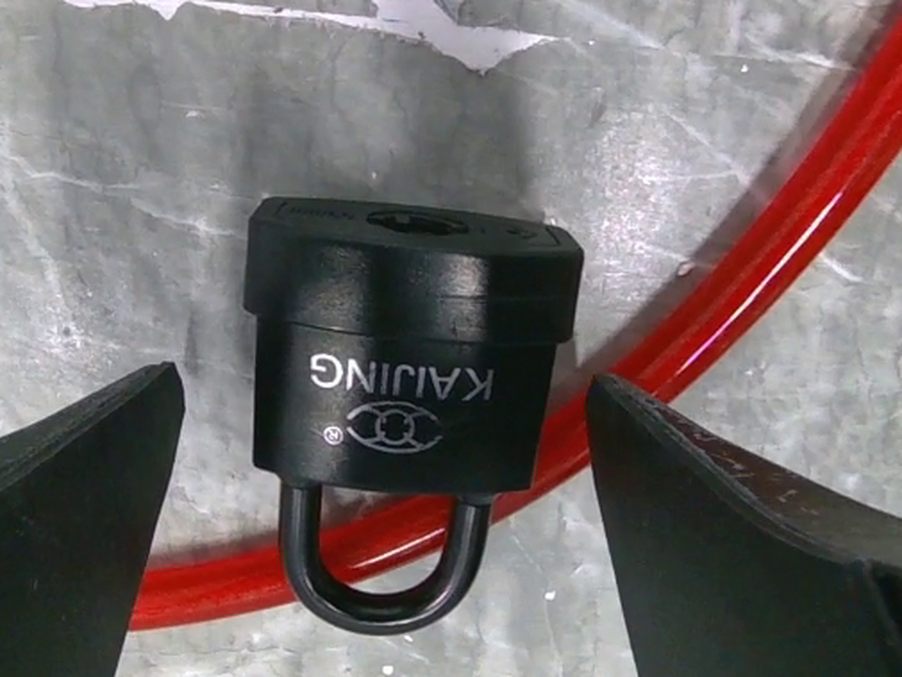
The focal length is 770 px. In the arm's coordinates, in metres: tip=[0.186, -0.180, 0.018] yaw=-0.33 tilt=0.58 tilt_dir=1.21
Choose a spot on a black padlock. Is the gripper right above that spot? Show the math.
Black padlock: at (413, 300)
Where the gripper would land: (382, 388)
Offset right in the picture: about 0.005 m
Offset up in the picture: about 0.024 m
Picture right, in the arm's axes = (cos(yaw), sin(yaw)) = (cos(-0.33), sin(-0.33)) = (0.946, -0.324)
Picture up, in the arm's axes = (-sin(yaw), cos(yaw)) = (0.324, 0.946)
Move = offset right * picture right + offset up * picture up = 0.005 * (0.946, -0.324) + 0.024 * (0.324, 0.946) = (0.013, 0.021) m
Goal = tip + move = (0.186, -0.180) + (0.013, 0.021) = (0.199, -0.159) m
Distance to move = sqrt(0.013^2 + 0.021^2) = 0.025 m
Lined up (within 0.02 m)? 0.025 >= 0.02, so no
